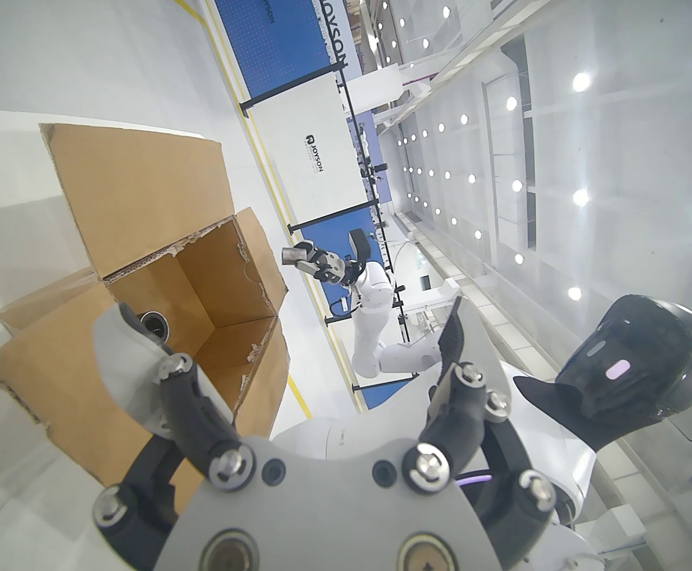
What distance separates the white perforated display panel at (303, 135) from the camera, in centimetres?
274.4 cm.

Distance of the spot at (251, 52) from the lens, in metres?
2.413 m.

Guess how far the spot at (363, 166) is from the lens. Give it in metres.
2.901 m.

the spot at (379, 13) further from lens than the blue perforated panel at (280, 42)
Yes.

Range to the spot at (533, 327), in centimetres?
546.3 cm.

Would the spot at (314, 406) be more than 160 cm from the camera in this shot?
Yes.

